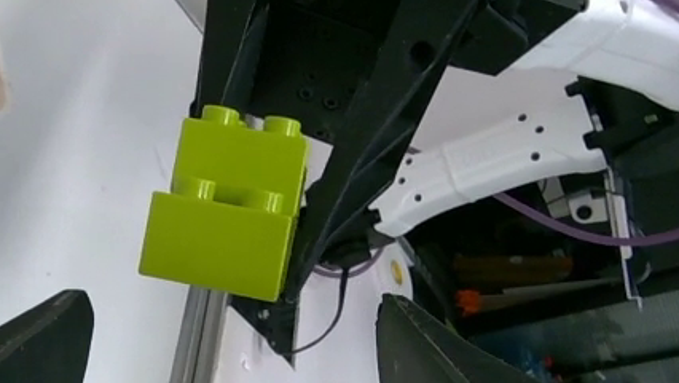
Q1. please estimate depth for the lime green brick
(Unit: cm) Number only.
A1. 14.1

Q2. Compared to 1 cm, is the lime green brick wider? Return a boolean.
A2. true

